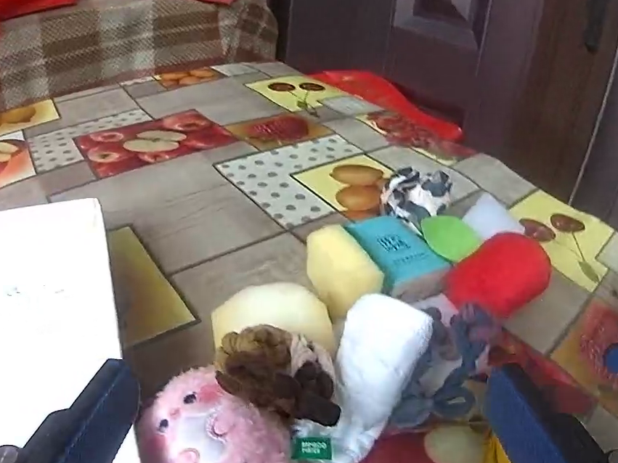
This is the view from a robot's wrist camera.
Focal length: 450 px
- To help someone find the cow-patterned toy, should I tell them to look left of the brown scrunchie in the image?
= no
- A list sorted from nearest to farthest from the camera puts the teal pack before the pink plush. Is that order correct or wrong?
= wrong
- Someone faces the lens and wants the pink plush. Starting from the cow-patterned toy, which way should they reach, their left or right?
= right
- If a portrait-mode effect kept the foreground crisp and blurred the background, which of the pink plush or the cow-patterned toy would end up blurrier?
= the cow-patterned toy
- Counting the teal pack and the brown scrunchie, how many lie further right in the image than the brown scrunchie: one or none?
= one
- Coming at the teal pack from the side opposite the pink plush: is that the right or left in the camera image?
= right
